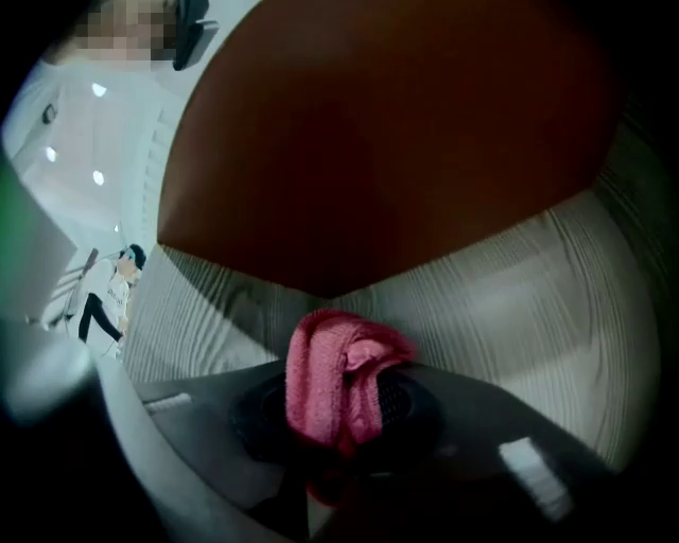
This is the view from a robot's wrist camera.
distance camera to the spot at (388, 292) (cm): 12
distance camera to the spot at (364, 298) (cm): 13
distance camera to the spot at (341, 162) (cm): 5
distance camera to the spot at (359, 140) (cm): 4
